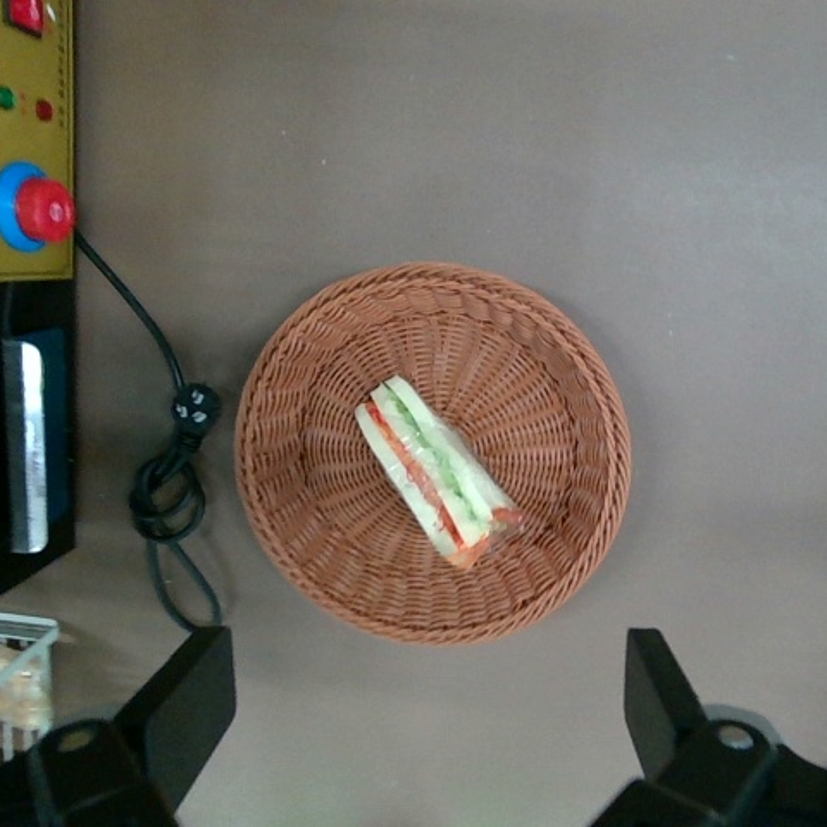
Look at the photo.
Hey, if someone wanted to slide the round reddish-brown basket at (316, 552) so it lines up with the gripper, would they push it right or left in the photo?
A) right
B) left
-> A
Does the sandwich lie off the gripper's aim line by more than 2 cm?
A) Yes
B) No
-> A
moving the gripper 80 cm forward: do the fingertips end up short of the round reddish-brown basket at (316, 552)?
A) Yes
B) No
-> B
